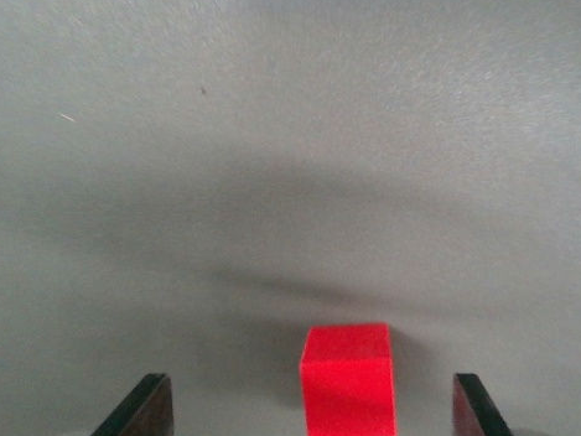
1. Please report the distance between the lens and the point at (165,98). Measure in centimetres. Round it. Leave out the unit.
21
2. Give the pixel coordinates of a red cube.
(349,383)
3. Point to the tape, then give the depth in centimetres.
No tape in this image
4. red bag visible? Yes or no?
No
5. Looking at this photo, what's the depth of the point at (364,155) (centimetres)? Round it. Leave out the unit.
20
